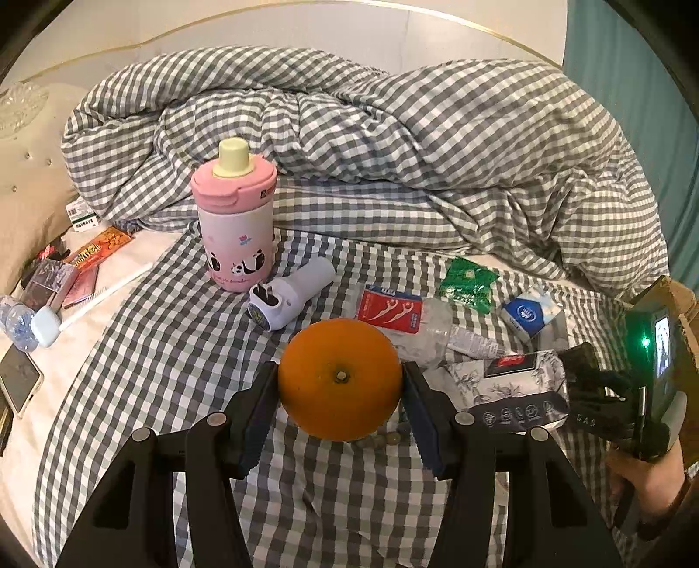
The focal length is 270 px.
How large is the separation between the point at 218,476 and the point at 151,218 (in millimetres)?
424

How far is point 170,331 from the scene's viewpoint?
0.230 metres

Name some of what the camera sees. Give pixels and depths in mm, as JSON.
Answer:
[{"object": "checked bedspread", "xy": [184, 350], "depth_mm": 219}, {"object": "pink bottle", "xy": [236, 219], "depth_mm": 222}, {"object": "plug adapter", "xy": [288, 297], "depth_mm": 245}, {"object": "orange", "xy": [340, 379], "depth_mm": 95}]

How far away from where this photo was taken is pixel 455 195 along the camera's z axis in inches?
12.63

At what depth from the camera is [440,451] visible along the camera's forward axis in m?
0.060

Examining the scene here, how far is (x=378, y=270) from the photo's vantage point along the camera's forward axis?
32.2 centimetres

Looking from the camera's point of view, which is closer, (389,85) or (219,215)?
(219,215)

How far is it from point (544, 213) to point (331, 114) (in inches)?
12.97

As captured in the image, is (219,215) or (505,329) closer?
(219,215)

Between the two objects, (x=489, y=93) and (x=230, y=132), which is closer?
(x=489, y=93)

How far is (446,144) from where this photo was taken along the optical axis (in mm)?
245

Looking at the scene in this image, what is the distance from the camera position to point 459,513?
0.038 metres

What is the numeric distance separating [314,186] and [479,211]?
22.7 cm

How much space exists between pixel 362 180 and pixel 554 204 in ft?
0.929

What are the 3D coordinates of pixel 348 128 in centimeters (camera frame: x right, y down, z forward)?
(1.1, -19.0, 25.8)

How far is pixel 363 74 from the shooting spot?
1.143 feet

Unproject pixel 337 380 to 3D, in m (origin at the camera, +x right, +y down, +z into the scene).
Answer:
(-0.001, 0.029, 0.094)

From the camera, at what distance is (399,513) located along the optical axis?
0.147 metres
